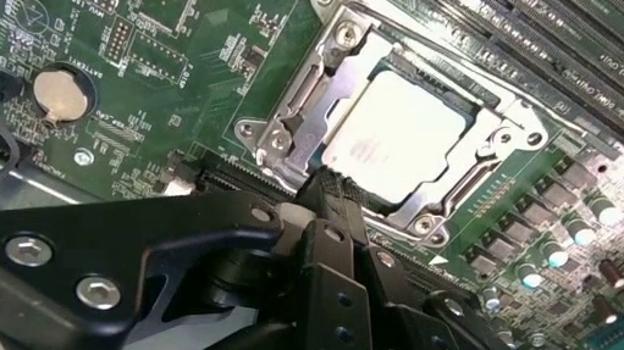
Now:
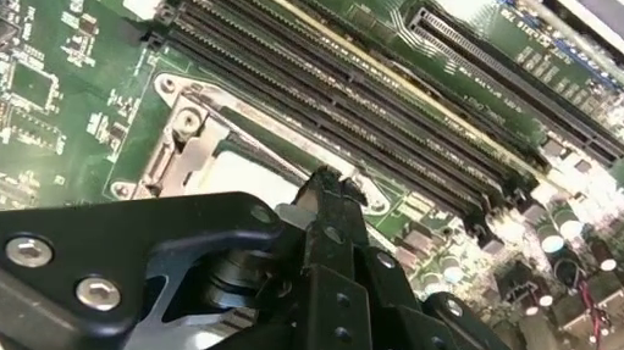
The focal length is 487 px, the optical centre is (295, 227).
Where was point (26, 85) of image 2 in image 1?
[158, 3]
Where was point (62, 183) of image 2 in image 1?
[178, 124]
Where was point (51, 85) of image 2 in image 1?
[187, 2]
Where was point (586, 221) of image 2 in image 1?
out of view
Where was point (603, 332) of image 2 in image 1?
out of view
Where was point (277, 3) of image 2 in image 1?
out of view
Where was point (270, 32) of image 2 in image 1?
out of view
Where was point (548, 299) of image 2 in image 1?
out of view
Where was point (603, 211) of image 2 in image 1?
out of view
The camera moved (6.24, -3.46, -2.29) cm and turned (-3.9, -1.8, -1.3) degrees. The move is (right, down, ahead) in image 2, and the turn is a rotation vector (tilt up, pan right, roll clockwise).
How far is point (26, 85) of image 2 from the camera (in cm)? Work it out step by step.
In image 1: (158, 3)
Lens distortion: small
Corrected for the turn = (158, 3) rotated by (3.9, 1.8, 1.3) degrees = (176, -39)
Shift in x = 176 - 26 = 150 px
Pixels from centre = 176 - 295 = -119 px
Depth = (focal length * move right - pixels from centre * move ahead) / shift = (487 * 6.24 - (-119) * (-2.29)) / 150 = (3038.88 - 272.51) / 150 = 2766.37 / 150 = 18.4 cm
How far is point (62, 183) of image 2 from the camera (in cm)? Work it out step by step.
In image 1: (178, 124)
Lens distortion: small
Corrected for the turn = (178, 124) rotated by (3.9, 1.8, 1.3) degrees = (195, 87)
Shift in x = 195 - 62 = 133 px
Pixels from centre = 195 - 295 = -100 px
Depth = (focal length * move right - pixels from centre * move ahead) / shift = (487 * 6.24 - (-100) * (-2.29)) / 133 = (3038.88 - 229) / 133 = 2809.88 / 133 = 21.1 cm
